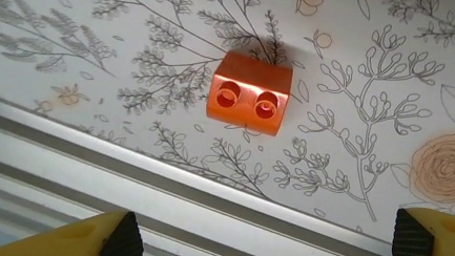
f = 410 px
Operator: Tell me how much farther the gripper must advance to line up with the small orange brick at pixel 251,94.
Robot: 7.4 centimeters
